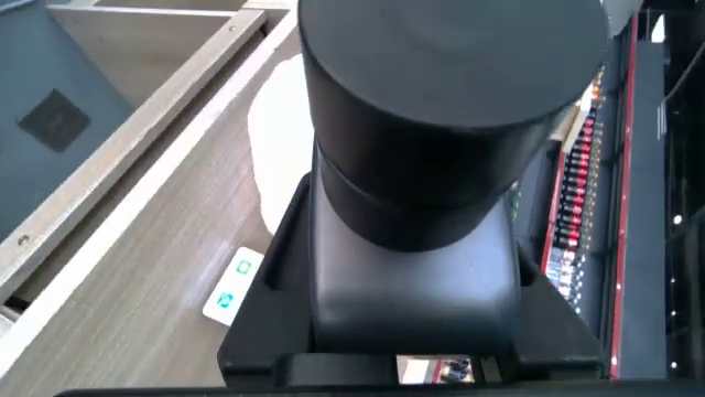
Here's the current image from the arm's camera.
[request] Which is farther from the spot the photo was taken from, the surface at (68, 133) or the surface at (156, 18)?
[reply] surface at (68, 133)
[request] How far away does the surface at (241, 175) sit from the point where this was shot in cm? Leave out the unit.
[reply] 45
[request] Given the surface at (79, 368) and the surface at (267, 162), return the one farther from the camera.
[reply] surface at (267, 162)
[request] Depth ordering question: the surface at (240, 268) in front of the surface at (205, 109) relative to the camera?
[reply] no
